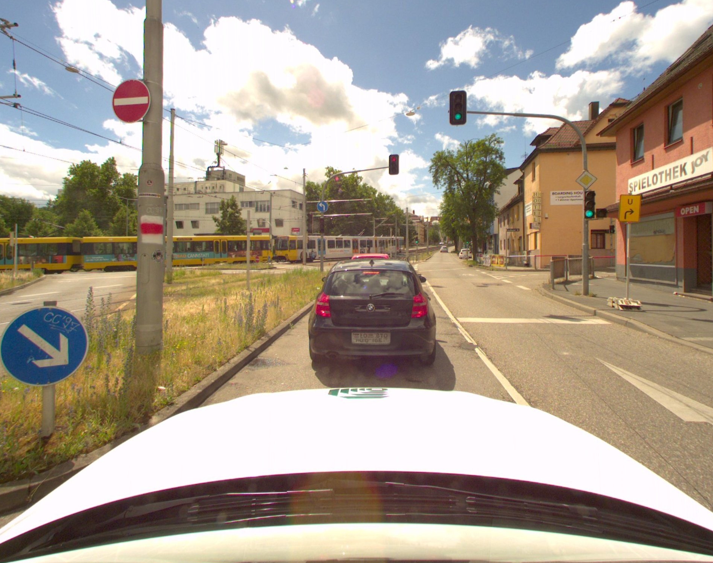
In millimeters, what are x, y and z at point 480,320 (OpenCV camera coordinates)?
(2683, 814, 8101)

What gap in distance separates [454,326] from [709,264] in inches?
366

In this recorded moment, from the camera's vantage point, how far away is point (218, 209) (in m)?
71.7

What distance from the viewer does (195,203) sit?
239 ft

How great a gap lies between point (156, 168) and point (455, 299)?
30.1 ft

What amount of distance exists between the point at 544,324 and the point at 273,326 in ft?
17.8

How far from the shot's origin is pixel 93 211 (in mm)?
65136

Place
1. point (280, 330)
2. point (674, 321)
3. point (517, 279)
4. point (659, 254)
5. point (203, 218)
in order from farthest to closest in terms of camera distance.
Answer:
point (203, 218) → point (517, 279) → point (659, 254) → point (674, 321) → point (280, 330)

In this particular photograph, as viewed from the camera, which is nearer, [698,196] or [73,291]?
[698,196]

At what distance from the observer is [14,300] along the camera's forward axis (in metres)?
12.3

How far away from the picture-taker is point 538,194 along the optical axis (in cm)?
2566

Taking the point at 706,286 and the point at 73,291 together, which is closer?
the point at 706,286

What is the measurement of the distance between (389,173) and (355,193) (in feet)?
191

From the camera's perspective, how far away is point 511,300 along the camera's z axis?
11.2 metres

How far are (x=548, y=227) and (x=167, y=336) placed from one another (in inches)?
1056

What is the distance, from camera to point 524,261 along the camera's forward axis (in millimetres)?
30257

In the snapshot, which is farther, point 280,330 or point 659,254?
point 659,254

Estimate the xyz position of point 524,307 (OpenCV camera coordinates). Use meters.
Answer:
(4.36, 0.66, 9.68)

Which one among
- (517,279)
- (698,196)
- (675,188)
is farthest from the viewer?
(517,279)

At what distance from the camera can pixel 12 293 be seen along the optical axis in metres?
15.1

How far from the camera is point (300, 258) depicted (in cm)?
4556

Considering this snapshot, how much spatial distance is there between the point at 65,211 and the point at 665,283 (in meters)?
88.7

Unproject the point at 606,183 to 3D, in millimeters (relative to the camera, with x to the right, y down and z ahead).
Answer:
(17328, -6773, 25059)
